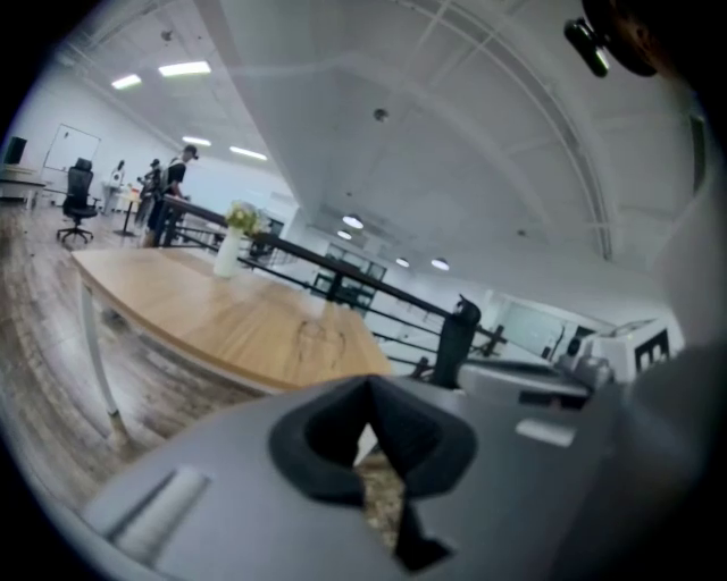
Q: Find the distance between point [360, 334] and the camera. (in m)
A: 0.775 metres
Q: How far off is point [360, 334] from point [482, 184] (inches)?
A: 143.3 inches
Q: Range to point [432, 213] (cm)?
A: 413.7 centimetres
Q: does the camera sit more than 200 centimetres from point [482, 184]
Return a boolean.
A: true
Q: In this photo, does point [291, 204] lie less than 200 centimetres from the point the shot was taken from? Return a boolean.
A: false
